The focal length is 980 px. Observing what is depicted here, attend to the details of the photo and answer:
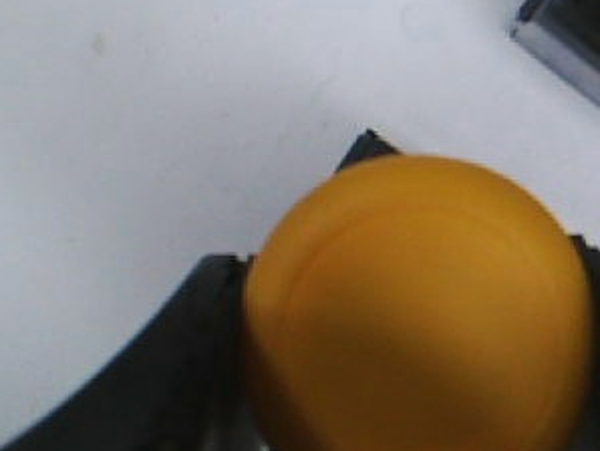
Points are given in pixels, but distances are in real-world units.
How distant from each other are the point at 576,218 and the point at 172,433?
5.28 inches

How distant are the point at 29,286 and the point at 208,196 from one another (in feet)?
0.13

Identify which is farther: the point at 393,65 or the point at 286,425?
the point at 393,65

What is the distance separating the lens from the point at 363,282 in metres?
0.11

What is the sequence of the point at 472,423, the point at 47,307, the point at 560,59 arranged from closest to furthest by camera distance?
the point at 472,423, the point at 560,59, the point at 47,307

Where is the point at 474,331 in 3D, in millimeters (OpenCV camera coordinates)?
(19, 12, 111)

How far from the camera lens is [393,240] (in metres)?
0.11

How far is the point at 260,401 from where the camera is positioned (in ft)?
0.38

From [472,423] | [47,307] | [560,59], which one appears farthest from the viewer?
[47,307]

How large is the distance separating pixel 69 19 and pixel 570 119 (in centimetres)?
10.4

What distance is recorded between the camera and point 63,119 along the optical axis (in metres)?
0.20

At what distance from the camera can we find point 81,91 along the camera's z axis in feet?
0.66

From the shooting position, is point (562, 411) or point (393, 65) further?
point (393, 65)

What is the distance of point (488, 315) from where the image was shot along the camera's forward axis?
111 millimetres

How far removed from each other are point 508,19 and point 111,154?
85 millimetres

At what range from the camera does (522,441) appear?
0.11 meters

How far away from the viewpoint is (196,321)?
0.10 m

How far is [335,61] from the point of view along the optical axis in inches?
7.85

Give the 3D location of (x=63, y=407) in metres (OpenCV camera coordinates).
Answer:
(-0.020, 0.015, 0.089)

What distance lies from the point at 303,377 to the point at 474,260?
23 millimetres

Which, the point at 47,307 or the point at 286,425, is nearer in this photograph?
the point at 286,425

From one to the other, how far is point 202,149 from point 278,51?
25mm

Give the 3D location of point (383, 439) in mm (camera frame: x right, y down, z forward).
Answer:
(9, 23, 111)
